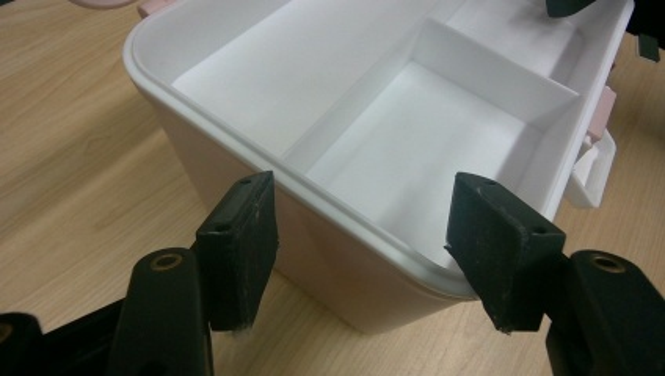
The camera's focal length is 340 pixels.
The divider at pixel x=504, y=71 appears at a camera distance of 18.8 centimeters.
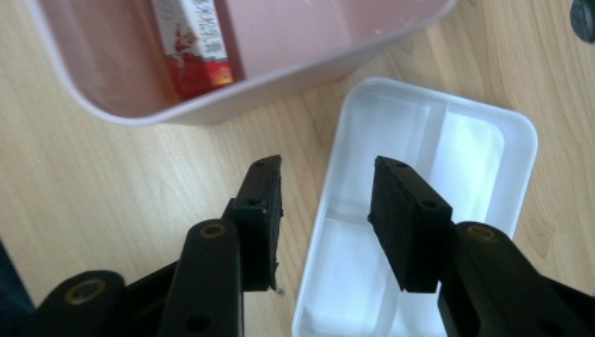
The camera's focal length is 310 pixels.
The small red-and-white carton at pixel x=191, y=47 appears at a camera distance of 21.3 centimeters.
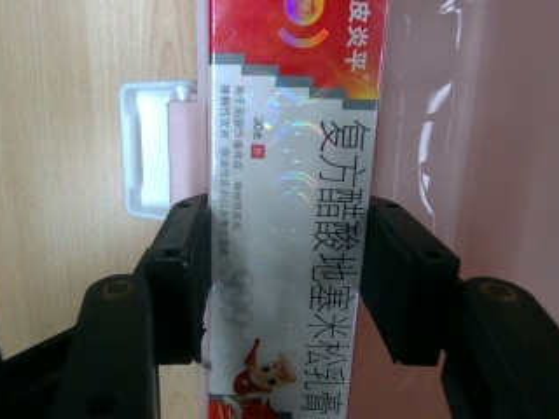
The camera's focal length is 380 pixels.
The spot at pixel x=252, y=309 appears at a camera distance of 10.0 centimeters.
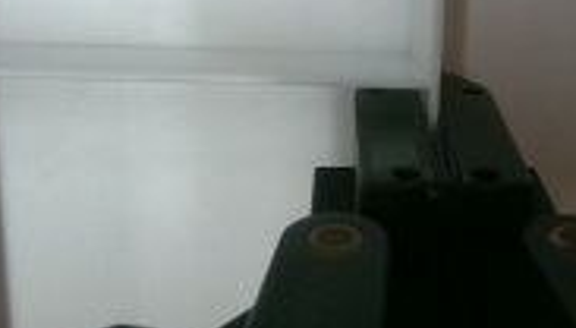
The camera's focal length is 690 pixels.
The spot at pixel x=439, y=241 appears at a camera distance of 8.6 centimeters.
